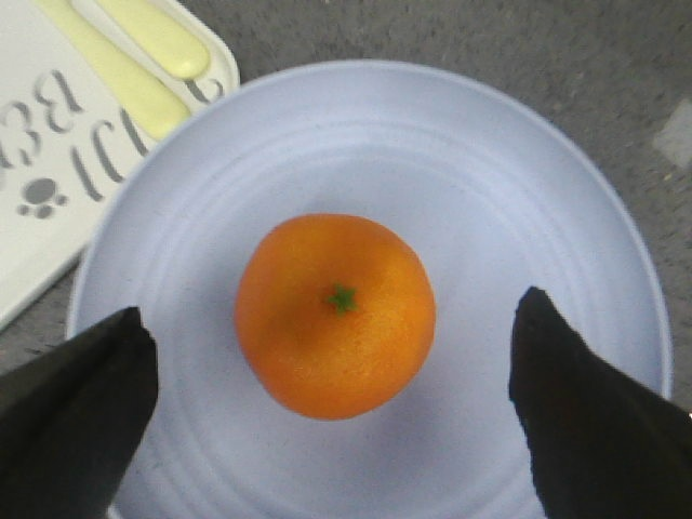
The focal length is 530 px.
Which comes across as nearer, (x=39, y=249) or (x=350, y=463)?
(x=350, y=463)

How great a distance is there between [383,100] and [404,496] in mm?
163

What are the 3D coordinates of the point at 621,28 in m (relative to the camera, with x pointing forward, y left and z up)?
(0.270, -0.138, 0.104)

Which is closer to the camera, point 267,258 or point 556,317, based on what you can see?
point 556,317

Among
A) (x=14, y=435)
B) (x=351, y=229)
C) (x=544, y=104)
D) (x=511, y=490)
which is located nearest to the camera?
(x=14, y=435)

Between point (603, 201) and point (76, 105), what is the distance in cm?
23.7

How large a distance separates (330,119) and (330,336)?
112mm

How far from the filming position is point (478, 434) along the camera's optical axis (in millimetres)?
208

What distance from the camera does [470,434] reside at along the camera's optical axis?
0.681 ft

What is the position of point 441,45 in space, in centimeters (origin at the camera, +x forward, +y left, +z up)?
(26.7, -4.7, 9.5)

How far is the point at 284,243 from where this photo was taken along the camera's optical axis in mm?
181

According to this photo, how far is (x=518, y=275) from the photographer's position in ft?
0.746

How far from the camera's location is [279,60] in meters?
0.263

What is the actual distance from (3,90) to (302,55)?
0.467ft

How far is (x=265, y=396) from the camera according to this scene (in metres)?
0.211

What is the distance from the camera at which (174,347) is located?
0.712ft

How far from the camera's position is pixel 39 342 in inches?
8.61

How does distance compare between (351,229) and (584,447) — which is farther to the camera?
(351,229)

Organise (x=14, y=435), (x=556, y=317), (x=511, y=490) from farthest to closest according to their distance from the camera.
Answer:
(x=511, y=490)
(x=556, y=317)
(x=14, y=435)

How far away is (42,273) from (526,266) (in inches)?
8.04

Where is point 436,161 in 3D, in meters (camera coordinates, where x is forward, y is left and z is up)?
(0.240, -0.040, 0.033)

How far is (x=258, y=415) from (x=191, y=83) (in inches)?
6.03

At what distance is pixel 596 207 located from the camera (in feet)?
0.723
